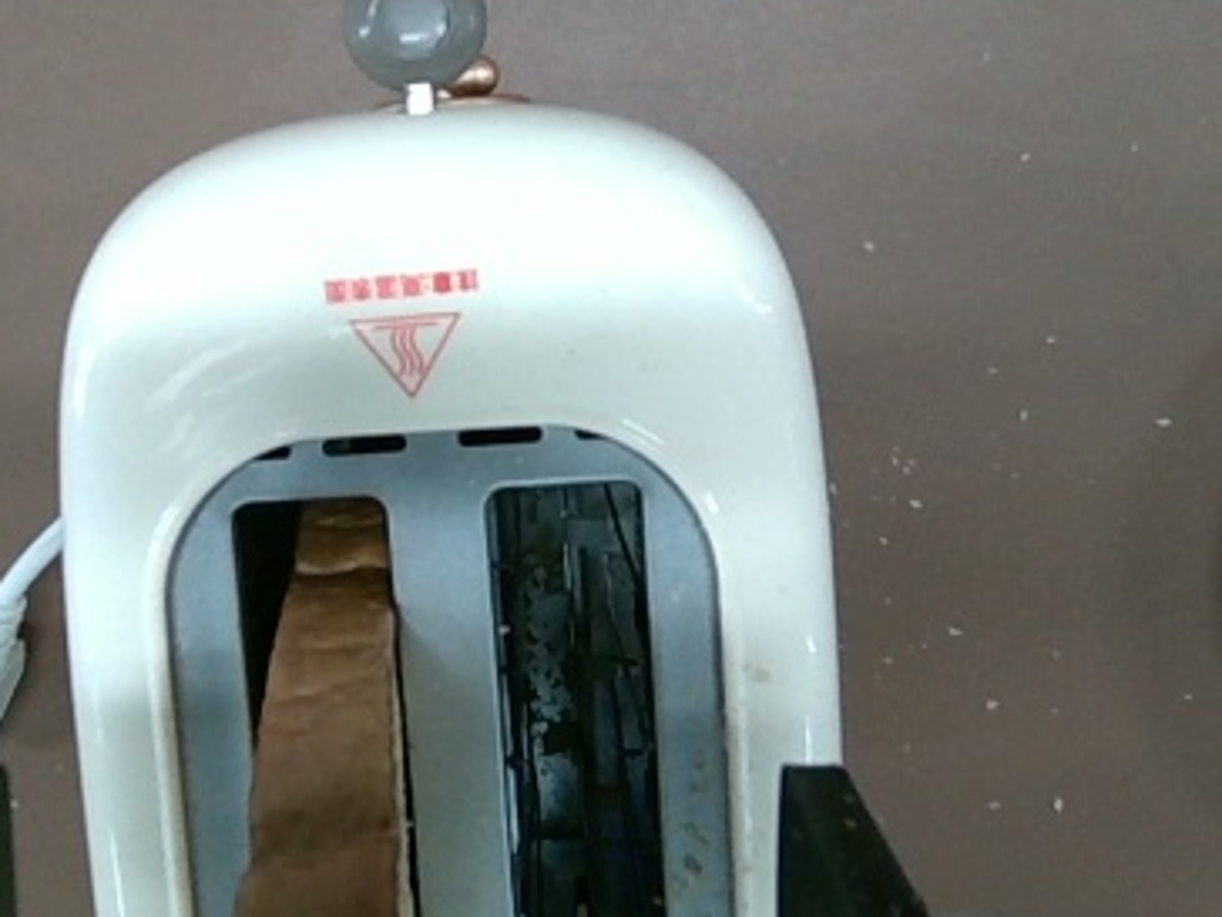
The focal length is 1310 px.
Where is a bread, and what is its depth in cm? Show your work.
Pixel: (327, 794)
Opposite edges: (253, 799), (404, 799)
Size in the image = 404 - 253 = 151 px
Actual size ≈ 2.0 cm
Distance = focal length · actual size / size in the image = 1310 · 2.0 / 151 = 17.4 cm
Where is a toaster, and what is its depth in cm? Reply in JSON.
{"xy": [444, 592], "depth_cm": 21.2}
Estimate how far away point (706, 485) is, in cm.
20.6
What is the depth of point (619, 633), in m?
0.234
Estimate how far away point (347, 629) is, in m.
0.205
